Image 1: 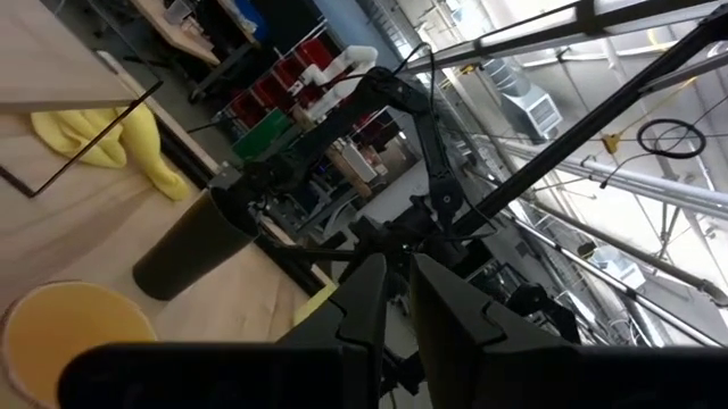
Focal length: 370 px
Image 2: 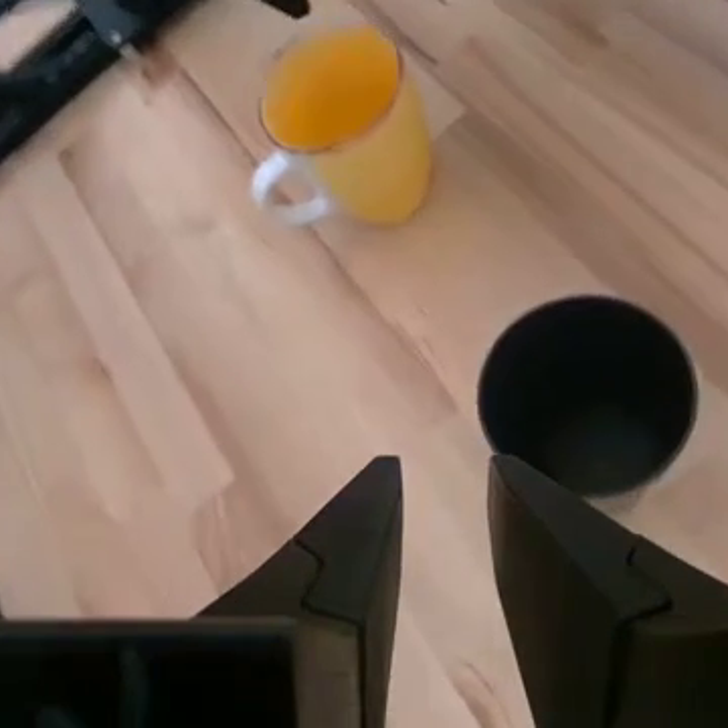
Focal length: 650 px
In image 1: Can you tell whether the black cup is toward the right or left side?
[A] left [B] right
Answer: A
